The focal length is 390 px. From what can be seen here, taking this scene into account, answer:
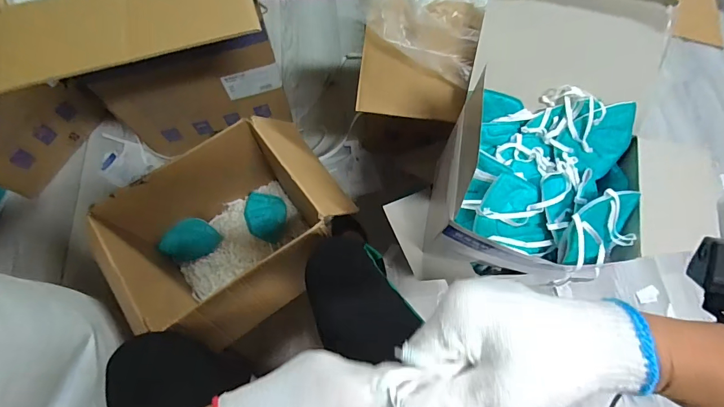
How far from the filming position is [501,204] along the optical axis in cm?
54.8

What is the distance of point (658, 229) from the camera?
1.303 meters

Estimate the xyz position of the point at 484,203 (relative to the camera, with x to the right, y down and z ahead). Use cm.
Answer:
(17.3, 0.0, 54.4)

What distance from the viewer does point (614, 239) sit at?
0.545 meters

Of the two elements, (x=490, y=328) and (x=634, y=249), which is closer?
(x=490, y=328)

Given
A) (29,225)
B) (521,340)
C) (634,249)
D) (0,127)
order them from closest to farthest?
1. (521,340)
2. (634,249)
3. (0,127)
4. (29,225)

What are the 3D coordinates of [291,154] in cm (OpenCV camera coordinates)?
(-14.5, -10.2, 80.0)

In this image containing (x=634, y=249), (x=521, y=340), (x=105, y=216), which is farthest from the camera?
(x=105, y=216)

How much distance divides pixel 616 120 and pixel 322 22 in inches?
41.85

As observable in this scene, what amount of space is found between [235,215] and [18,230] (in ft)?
2.147

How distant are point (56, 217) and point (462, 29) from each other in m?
1.193

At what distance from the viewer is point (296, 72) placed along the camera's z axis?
129.6 cm

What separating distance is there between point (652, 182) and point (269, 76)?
130.4 centimetres

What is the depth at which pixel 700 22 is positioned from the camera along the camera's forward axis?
70.8 centimetres

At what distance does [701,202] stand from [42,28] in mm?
1680

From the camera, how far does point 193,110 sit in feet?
3.439

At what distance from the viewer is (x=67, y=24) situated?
56.3 cm

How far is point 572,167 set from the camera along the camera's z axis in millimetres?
568

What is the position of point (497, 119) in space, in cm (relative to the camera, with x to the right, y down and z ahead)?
(20.8, -12.9, 59.2)

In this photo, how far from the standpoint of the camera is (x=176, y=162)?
0.798 meters

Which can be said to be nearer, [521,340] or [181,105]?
[521,340]

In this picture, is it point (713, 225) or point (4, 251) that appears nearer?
point (4, 251)

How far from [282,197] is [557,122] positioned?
69.8cm
